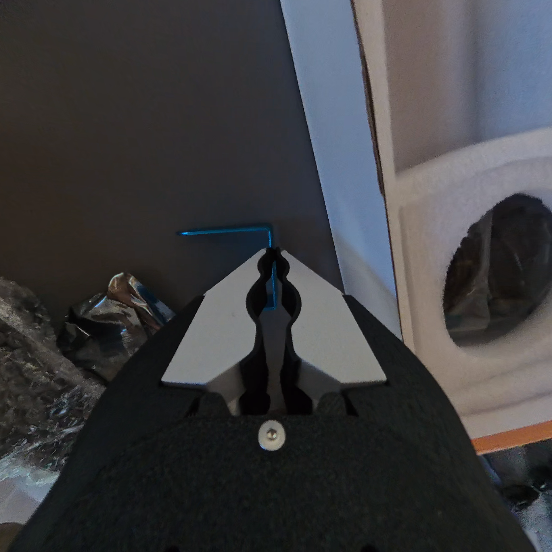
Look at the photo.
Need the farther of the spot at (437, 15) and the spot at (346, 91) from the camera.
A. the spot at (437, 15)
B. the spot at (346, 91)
A
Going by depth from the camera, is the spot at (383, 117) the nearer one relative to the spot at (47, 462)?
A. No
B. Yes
B
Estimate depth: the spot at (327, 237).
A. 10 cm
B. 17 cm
B
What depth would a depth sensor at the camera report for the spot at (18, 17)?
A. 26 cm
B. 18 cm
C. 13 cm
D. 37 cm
C
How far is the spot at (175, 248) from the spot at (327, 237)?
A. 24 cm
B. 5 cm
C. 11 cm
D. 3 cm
C
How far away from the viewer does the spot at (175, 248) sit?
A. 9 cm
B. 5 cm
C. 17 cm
C
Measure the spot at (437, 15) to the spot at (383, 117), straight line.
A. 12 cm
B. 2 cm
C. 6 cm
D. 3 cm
A
